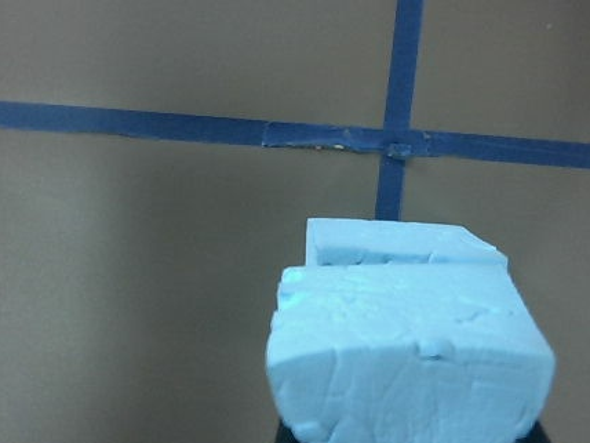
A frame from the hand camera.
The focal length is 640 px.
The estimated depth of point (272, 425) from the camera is 26.6 centimeters.
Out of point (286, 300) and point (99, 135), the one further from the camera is point (99, 135).
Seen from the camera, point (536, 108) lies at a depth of 24.2 centimeters.
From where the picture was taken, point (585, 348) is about 25.7 centimeters away.
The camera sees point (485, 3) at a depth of 23.5 centimeters.
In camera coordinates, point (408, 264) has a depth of 17.4 centimeters.
